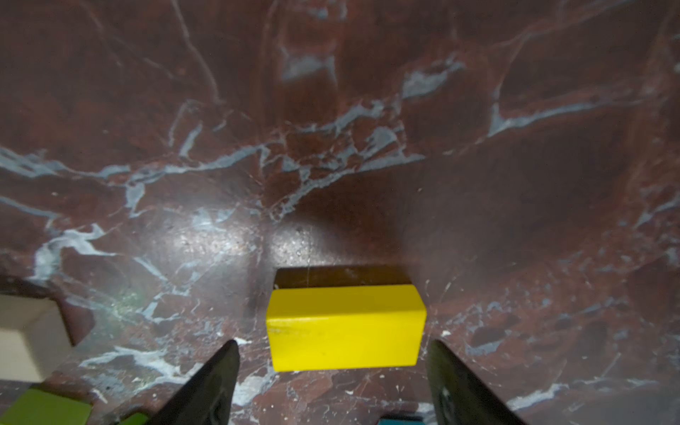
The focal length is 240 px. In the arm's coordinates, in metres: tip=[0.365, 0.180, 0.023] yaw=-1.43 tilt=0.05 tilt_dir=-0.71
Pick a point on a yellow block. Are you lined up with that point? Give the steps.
Yellow block: pixel (345, 328)
Going straight down, the gripper lands at: (333, 348)
Offset right in the image ≈ 0.005 m
Offset up in the image ≈ 0.010 m
Image right, in the arm's axes = (cos(yaw), sin(yaw)) = (cos(-1.43), sin(-1.43)) = (0.140, -0.990)
Image up, in the arm's axes = (-sin(yaw), cos(yaw)) = (0.990, 0.140)
Move = offset right * image right + offset up * image up = 0.005 * (0.140, -0.990) + 0.010 * (0.990, 0.140) = (0.011, -0.004) m
Goal = tip + move = (0.365, 0.180) + (0.011, -0.004) = (0.376, 0.176) m
Length of the move = sqrt(0.011^2 + (-0.004)^2) = 0.012 m
Lined up (within 0.02 m)? 0.012 < 0.02, so yes
